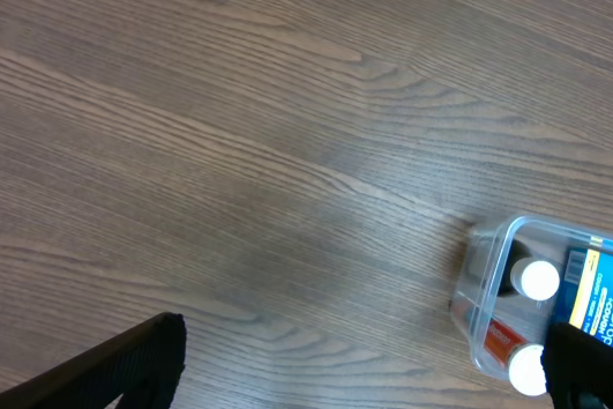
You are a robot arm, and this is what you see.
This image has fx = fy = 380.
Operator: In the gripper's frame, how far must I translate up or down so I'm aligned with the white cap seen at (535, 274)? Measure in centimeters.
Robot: You'd move 9.7 centimeters down.
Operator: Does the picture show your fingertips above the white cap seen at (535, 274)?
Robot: No.
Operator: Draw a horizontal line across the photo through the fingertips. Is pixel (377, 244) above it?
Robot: Yes.
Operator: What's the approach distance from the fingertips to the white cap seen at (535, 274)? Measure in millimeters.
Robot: Something like 154 millimeters.
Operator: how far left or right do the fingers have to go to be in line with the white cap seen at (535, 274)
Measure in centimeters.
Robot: That's 12.7 centimeters to the right.
